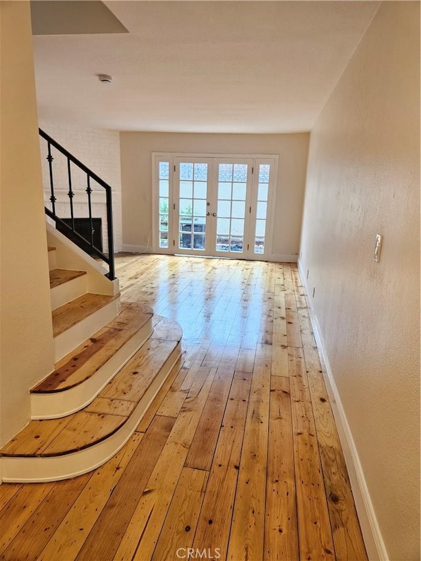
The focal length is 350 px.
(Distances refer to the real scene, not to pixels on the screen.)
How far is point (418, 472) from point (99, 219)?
649cm

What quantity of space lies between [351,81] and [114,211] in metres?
5.37

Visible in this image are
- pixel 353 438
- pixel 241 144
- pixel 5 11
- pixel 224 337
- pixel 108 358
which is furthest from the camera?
pixel 241 144

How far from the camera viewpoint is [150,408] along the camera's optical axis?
217cm

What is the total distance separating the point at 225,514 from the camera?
148 cm

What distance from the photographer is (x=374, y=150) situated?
175 cm

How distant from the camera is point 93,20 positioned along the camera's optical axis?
86.8 inches

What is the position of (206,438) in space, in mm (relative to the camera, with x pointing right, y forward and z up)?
(-20, 1930, -881)

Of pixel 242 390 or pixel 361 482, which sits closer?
pixel 361 482

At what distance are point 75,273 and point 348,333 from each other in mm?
1999

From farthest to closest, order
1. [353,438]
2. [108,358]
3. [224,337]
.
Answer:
[224,337], [108,358], [353,438]

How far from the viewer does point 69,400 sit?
1.82 meters

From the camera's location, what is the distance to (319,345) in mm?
3033

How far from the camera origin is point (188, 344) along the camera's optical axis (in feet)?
10.1

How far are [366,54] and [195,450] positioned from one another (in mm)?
2507

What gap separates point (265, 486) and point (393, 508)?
2.06 ft

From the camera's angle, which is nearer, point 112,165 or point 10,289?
point 10,289

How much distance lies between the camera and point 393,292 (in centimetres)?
130

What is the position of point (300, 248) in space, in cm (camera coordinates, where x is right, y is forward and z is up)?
(162, 621, 58)

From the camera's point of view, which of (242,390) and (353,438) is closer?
(353,438)

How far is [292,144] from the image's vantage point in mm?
6277

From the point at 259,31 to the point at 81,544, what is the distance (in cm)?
284

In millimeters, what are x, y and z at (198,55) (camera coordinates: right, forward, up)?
(-87, 2619, 1703)
